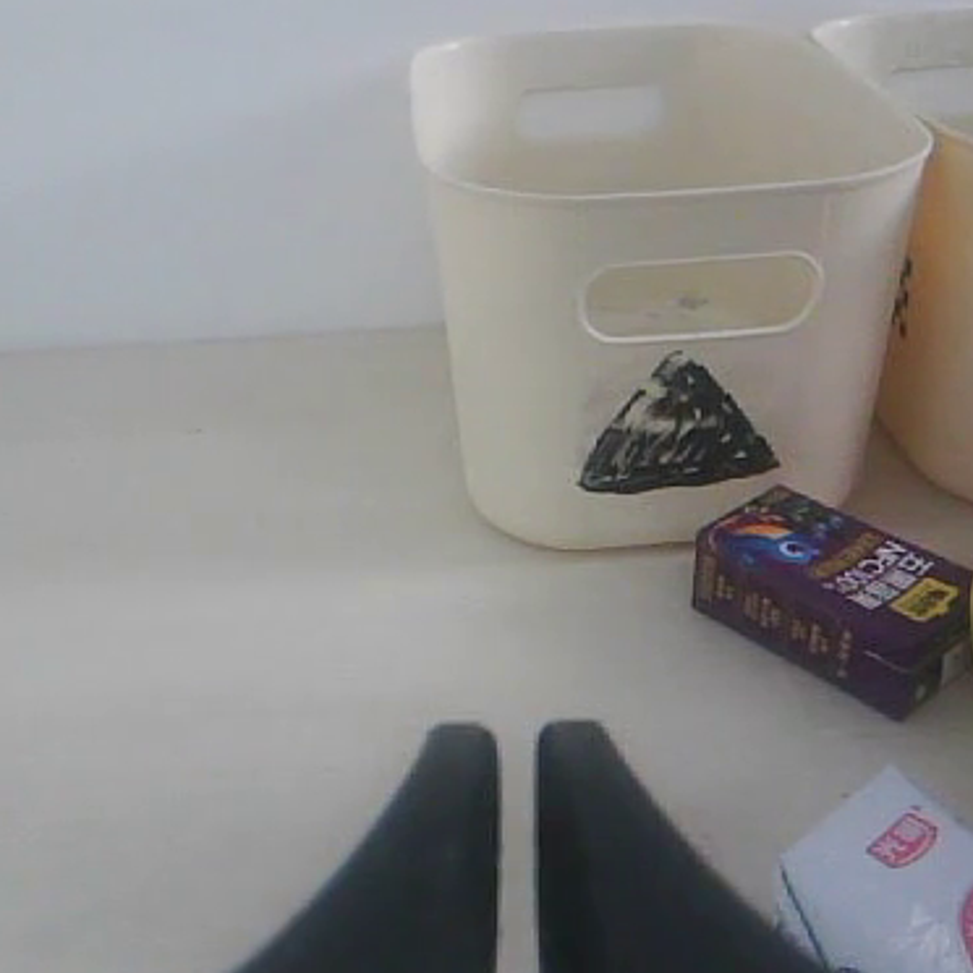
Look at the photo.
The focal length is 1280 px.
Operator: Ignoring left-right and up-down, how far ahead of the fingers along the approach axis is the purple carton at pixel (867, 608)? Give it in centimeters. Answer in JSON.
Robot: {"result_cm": 26.0}
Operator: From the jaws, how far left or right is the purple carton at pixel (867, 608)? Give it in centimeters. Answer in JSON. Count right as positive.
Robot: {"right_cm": 10.5}
